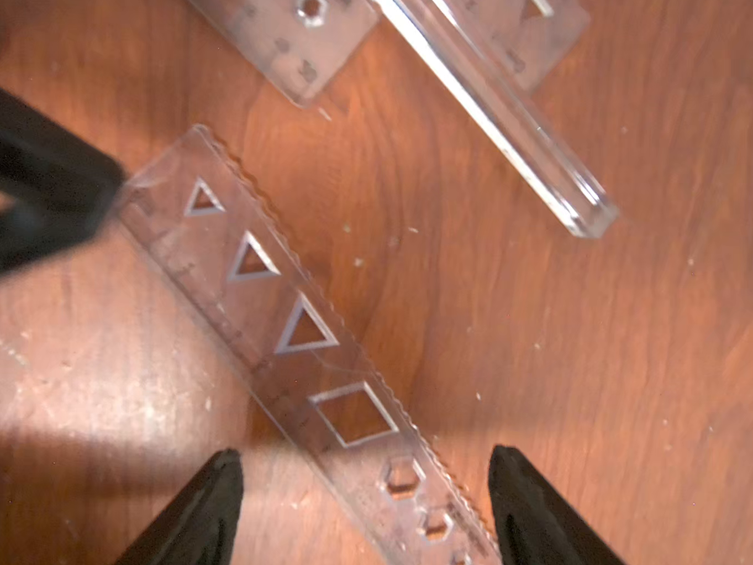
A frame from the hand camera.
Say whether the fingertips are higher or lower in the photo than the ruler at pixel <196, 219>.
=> The fingertips are lower in the photo.
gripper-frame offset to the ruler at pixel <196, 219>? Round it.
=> Roughly 5 centimeters left, 6 centimeters up and 3 centimeters forward.
